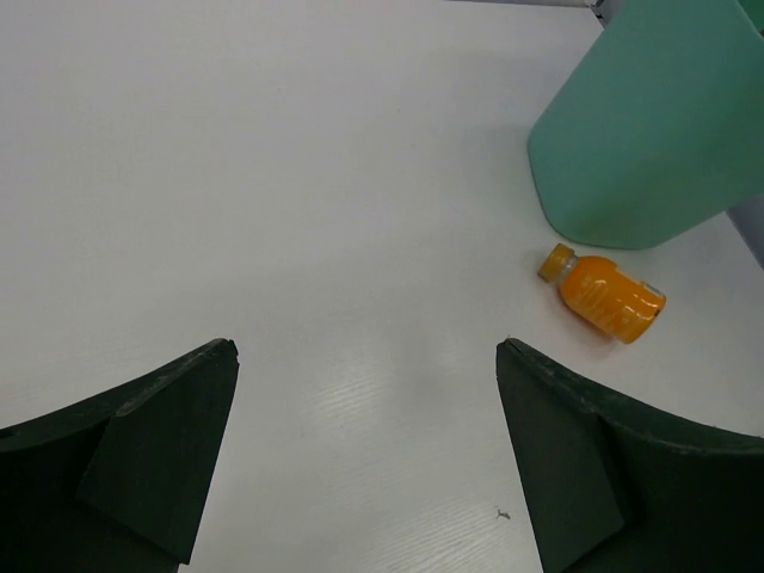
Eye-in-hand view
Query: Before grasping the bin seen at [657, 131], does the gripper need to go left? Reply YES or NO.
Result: NO
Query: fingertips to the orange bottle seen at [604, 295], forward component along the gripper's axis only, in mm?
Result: roughly 203 millimetres
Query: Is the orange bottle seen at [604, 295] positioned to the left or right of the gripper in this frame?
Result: right
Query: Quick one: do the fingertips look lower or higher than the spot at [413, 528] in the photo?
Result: higher
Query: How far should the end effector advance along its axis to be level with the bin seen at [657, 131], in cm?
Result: roughly 28.1 centimetres
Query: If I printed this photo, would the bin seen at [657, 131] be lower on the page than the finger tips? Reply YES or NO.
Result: NO
